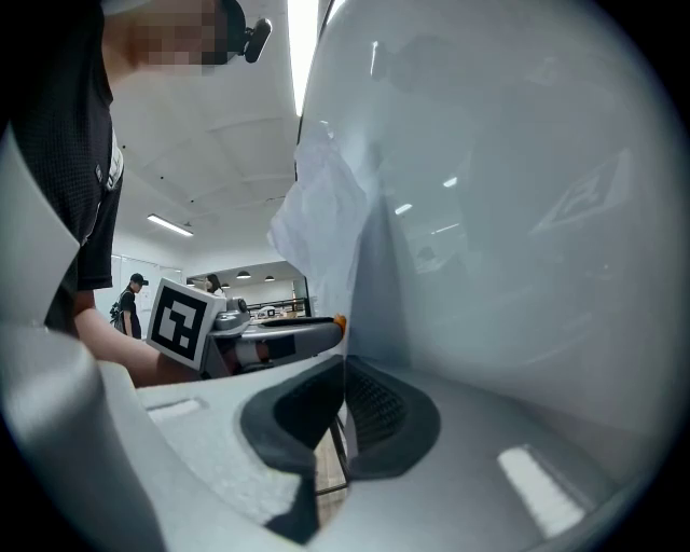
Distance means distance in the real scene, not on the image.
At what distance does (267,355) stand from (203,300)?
3.43 inches

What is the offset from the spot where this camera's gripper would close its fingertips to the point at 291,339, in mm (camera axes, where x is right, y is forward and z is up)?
(-51, 55, -16)

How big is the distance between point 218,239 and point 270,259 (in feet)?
5.926

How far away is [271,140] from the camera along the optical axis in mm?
2301

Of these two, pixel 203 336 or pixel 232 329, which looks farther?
pixel 232 329

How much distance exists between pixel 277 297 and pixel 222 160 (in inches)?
173.92

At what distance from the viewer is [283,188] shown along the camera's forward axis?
3.603 m

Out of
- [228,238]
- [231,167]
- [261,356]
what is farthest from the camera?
[228,238]

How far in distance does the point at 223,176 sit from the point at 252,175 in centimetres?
65.6

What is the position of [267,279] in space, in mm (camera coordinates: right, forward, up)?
(-2840, 5579, -193)

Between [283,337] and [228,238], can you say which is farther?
[228,238]

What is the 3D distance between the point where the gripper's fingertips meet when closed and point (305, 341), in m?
0.072

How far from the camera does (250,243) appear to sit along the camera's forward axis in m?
4.315

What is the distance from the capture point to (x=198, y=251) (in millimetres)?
4088

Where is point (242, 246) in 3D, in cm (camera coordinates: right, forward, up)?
(-306.6, 429.2, 83.0)

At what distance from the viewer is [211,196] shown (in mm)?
3166

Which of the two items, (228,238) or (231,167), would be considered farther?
(228,238)

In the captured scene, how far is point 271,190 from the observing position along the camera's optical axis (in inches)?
141.50

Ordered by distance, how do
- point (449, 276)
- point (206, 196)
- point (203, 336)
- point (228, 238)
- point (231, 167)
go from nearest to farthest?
point (449, 276)
point (203, 336)
point (231, 167)
point (206, 196)
point (228, 238)

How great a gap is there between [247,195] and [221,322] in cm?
464.5

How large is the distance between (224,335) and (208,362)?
1.33 inches

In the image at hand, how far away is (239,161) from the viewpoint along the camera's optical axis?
2.539 metres

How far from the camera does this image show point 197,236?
398.6 centimetres

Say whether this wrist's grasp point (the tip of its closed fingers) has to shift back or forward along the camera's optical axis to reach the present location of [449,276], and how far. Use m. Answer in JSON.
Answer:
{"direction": "back", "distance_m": 0.043}

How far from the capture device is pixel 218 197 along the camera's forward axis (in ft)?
10.766

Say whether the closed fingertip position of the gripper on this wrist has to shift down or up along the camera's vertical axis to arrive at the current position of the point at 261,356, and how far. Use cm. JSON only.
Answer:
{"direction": "down", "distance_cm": 3.5}

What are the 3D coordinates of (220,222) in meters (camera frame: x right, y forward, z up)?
(-3.760, 4.050, 1.554)
